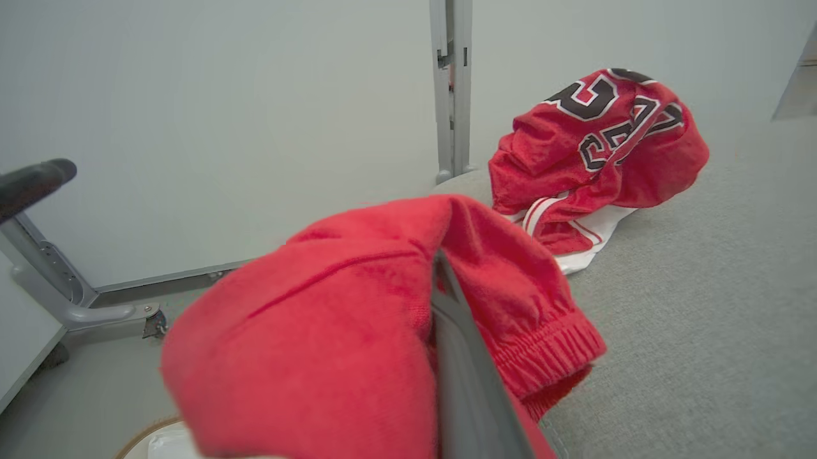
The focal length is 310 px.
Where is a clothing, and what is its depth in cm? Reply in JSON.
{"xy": [605, 148], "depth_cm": 25.4}
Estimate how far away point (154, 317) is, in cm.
68.5
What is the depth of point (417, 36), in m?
0.609
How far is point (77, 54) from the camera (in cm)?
51.2
